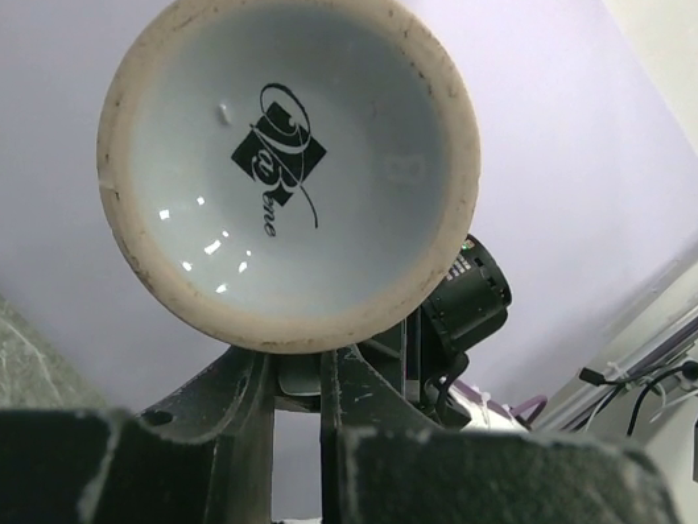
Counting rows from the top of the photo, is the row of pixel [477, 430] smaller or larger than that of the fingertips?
larger
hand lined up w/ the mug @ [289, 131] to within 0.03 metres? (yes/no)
no
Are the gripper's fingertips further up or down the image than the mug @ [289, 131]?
down
